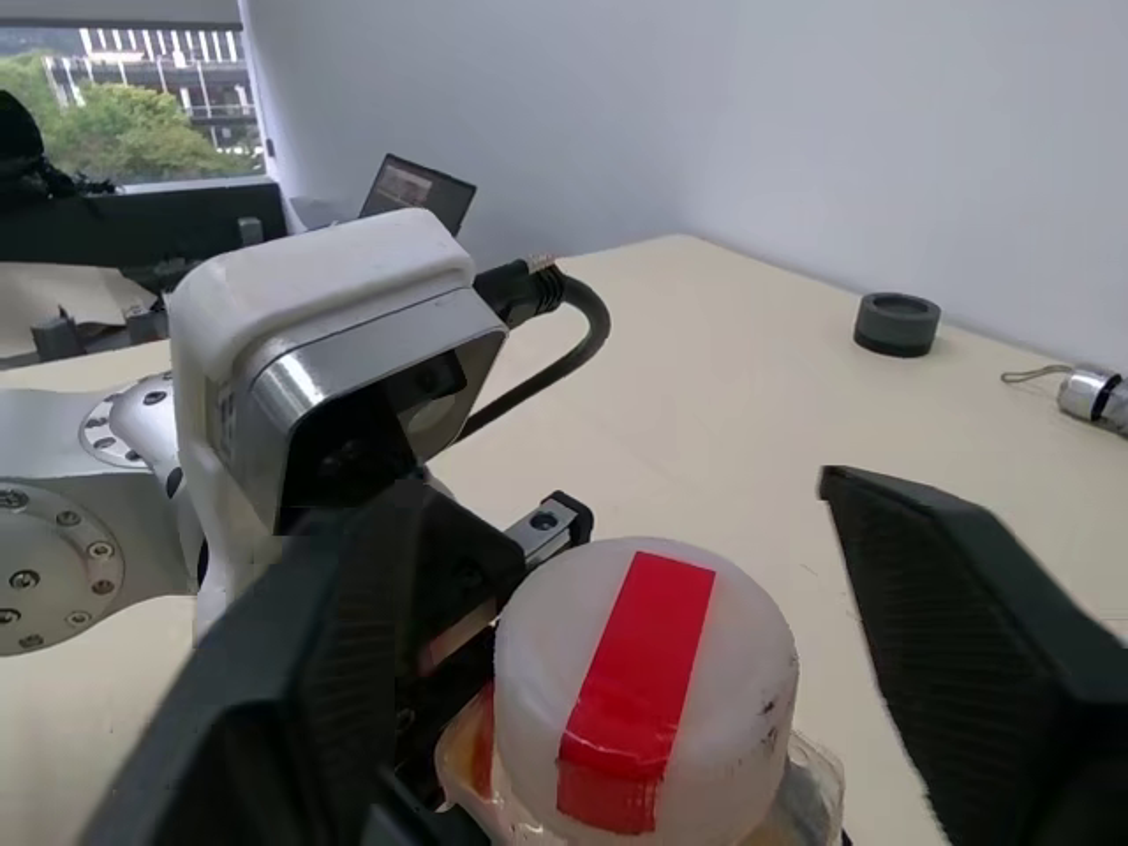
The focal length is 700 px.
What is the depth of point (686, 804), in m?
0.081
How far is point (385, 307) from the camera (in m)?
0.111
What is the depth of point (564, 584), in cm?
10.3
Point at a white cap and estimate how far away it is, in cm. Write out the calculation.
Location: (596, 633)
Opposite edges: (495, 688), (793, 693)
Size in pixels = √((793 - 495)² + (693 - 688)²) = 298 px
True size ≈ 3.9 cm
Depth = focal length × true size / size in pixels = 700 × 3.9 / 298 = 9.2 cm
